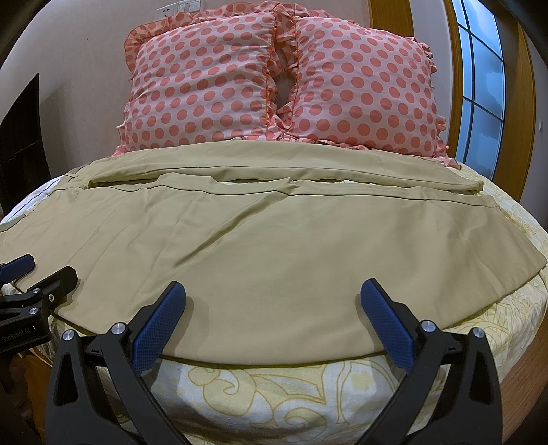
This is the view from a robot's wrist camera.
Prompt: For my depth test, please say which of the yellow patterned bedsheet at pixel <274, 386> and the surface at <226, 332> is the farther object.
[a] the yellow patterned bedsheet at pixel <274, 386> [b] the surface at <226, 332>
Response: b

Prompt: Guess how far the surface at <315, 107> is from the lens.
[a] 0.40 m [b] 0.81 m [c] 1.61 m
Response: a

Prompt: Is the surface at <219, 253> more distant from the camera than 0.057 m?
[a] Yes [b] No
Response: a

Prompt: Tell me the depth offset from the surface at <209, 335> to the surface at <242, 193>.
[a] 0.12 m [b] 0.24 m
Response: a

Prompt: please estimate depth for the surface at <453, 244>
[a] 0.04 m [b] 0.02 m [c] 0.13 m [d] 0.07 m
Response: c

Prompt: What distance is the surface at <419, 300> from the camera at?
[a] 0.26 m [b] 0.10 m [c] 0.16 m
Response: b

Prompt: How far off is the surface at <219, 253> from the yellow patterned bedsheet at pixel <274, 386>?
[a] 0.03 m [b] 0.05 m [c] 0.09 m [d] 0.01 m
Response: c

